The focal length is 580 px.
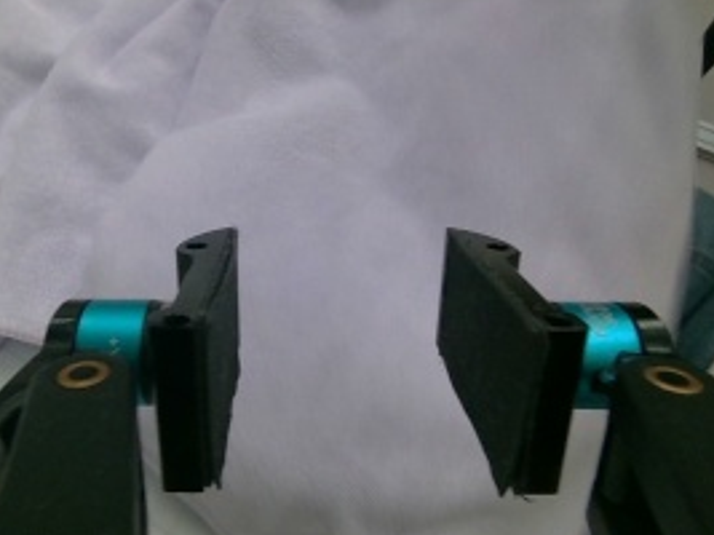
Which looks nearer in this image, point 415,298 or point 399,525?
point 399,525

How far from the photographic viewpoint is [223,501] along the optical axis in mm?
186

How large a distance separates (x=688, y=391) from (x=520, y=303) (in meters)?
0.022

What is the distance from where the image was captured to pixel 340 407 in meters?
0.203

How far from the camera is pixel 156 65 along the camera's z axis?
11.51 inches

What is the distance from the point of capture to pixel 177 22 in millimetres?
313

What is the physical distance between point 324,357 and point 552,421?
0.457ft

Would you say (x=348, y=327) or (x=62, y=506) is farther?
(x=348, y=327)

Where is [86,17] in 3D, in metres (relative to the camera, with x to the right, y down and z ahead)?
(-0.153, -0.142, 0.308)

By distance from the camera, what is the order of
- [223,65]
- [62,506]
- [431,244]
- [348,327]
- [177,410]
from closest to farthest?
1. [62,506]
2. [177,410]
3. [348,327]
4. [431,244]
5. [223,65]

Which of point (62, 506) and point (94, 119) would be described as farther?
point (94, 119)

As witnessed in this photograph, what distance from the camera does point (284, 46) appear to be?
0.292 metres

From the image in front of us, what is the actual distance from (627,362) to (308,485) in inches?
5.37

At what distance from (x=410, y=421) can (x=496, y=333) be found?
0.126 metres

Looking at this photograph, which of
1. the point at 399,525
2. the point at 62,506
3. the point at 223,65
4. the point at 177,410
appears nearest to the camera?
the point at 62,506

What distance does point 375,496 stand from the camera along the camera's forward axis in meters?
0.192

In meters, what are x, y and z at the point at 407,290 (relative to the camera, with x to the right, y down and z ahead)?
(0.019, 0.009, 0.236)

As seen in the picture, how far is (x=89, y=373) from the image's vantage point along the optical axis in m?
0.068

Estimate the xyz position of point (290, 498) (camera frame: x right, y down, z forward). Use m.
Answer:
(-0.022, 0.074, 0.188)

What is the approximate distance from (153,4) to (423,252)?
21.8cm

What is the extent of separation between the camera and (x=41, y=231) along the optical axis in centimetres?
23.1

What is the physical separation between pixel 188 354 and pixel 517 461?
4.6cm

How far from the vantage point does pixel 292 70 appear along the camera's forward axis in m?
0.288
